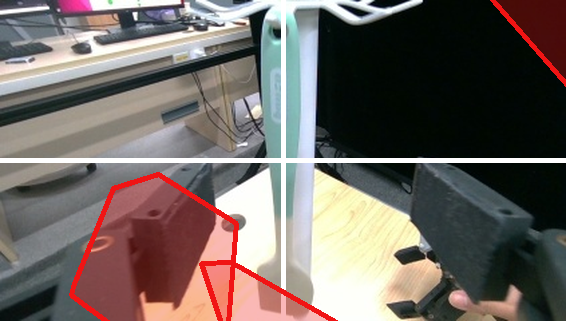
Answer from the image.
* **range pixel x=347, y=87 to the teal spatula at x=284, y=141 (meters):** 1.45
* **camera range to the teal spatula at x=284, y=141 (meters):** 0.14
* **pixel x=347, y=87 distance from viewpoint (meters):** 1.50
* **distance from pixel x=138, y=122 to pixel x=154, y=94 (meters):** 0.16
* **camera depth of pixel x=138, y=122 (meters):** 1.44
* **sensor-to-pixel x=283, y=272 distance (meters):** 0.19
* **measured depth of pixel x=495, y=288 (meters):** 0.07
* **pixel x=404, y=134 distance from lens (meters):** 1.39
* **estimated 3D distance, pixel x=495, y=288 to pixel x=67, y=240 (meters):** 1.69
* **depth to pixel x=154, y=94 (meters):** 1.45
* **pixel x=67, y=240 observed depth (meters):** 1.35
